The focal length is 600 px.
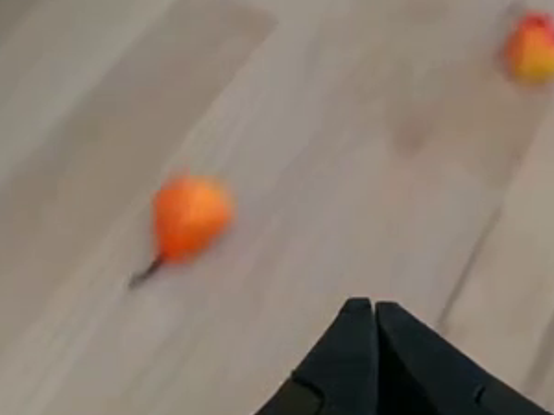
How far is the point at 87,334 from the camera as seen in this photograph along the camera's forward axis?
238 millimetres

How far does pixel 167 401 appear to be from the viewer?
0.233 m

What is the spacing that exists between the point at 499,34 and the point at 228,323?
215 mm

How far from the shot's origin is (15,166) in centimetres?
25.7

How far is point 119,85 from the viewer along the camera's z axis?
277 millimetres

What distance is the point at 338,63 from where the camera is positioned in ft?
0.981

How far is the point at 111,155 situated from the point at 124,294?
62 mm

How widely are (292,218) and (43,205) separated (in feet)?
0.343

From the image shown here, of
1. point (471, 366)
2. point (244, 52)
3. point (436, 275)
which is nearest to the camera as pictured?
point (471, 366)

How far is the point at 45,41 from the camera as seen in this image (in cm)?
28.0

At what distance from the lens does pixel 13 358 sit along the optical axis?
23.1 cm

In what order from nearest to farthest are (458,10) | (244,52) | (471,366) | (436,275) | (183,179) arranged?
1. (471,366)
2. (183,179)
3. (436,275)
4. (244,52)
5. (458,10)

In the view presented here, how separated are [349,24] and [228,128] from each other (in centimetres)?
8.9

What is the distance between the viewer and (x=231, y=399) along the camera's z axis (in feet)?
0.776

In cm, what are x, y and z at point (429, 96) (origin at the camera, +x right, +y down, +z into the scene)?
(7.8, -5.6, 30.0)

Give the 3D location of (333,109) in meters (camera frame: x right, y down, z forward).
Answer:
(0.028, -0.047, 0.289)

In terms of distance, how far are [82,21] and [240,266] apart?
13.9 cm

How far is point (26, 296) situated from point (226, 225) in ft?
0.274

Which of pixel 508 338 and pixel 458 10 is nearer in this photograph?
pixel 508 338

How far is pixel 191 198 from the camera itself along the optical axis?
9.31 inches

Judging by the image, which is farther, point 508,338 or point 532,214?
point 532,214

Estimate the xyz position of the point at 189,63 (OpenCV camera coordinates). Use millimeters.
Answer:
(-41, -68, 287)

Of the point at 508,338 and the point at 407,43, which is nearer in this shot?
the point at 508,338
